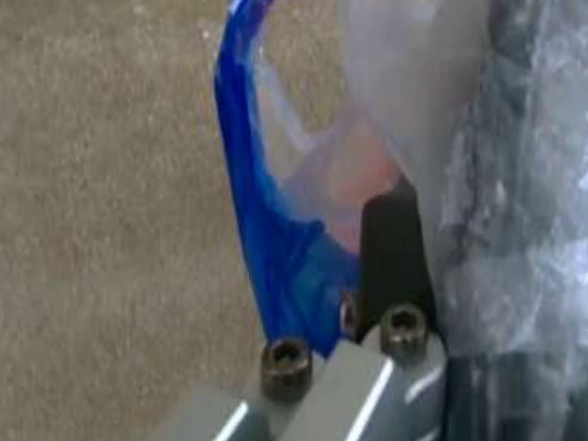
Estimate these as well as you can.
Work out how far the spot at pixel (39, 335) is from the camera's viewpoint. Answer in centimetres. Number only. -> 41.3
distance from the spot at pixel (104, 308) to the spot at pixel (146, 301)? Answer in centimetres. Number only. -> 2.6
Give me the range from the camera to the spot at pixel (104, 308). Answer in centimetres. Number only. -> 42.0
